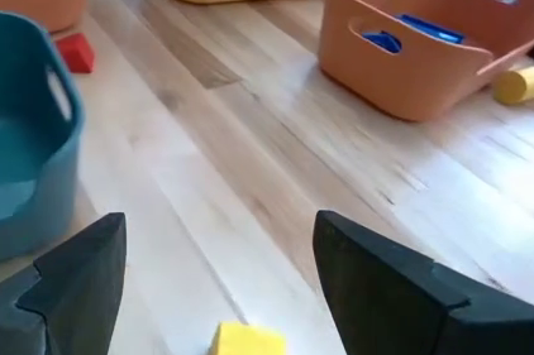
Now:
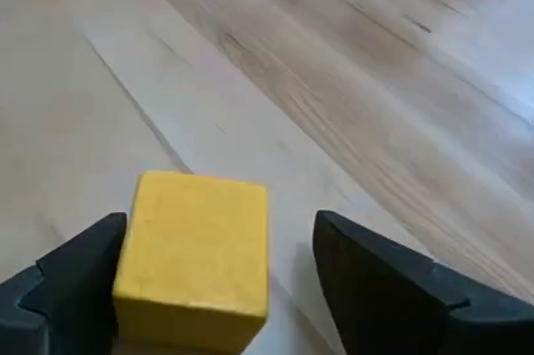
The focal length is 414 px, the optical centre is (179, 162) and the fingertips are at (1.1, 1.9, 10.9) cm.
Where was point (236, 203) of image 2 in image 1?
[270, 345]
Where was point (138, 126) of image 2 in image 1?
[205, 275]
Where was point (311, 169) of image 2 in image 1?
[310, 313]
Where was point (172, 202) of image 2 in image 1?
[238, 342]
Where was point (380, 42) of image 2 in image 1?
[359, 212]
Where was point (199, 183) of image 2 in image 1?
[251, 331]
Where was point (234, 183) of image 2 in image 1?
[268, 332]
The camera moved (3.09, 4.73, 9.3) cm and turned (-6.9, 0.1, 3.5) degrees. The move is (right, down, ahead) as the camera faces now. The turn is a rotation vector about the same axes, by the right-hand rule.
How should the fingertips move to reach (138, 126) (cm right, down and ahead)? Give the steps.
Same point in image 1: (205, 275)
Lens distortion: small
Corrected for the turn = (205, 275) rotated by (6.9, -0.1, -3.5) degrees = (209, 221)
Parallax in y = 221 − 126 = 95 px
Pixels from centre = 221 − 162 = 59 px
Depth = (focal length × move down − pixels from centre × move ahead) ÷ parallax = (414 × 4.73 − 59 × 9.3) ÷ 95 = (1958.22 − 548.7) ÷ 95 = 1409.52 ÷ 95 = 14.8 cm
Right of the camera = (x − centre x) × depth ÷ focal length = (138 − 179) × 14.8 ÷ 414 = -1.5 cm
Down from the camera = (y − centre y) × depth ÷ focal length = (126 − 162) × 14.8 ÷ 414 = -1.3 cm
Offset = (right, down, depth) − fingertips = (-1.5, -1.3, 14.8) − (1.1, 1.9, 10.9) = (-2.6, -3.2, 3.9) cm
Between the fingers? no
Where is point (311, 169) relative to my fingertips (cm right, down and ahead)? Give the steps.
Same point in image 1: (310, 313)
Lens distortion: small
Corrected for the turn = (310, 313) rotated by (6.9, -0.1, -3.5) degrees = (312, 251)
Parallax in y = 251 − 169 = 82 px
Pixels from centre = 251 − 162 = 89 px
Depth = (focal length × move down − pixels from centre × move ahead) ÷ parallax = (414 × 4.73 − 89 × 9.3) ÷ 82 = (1958.22 − 827.7) ÷ 82 = 1130.52 ÷ 82 = 13.8 cm
Right of the camera = (x − centre x) × depth ÷ focal length = (311 − 179) × 13.8 ÷ 414 = 4.4 cm
Down from the camera = (y − centre y) × depth ÷ focal length = (169 − 162) × 13.8 ÷ 414 = 0.2 cm
Offset = (right, down, depth) − fingertips = (4.4, 0.2, 13.8) − (1.1, 1.9, 10.9) = (3.3, -1.7, 2.9) cm
Between the fingers? no
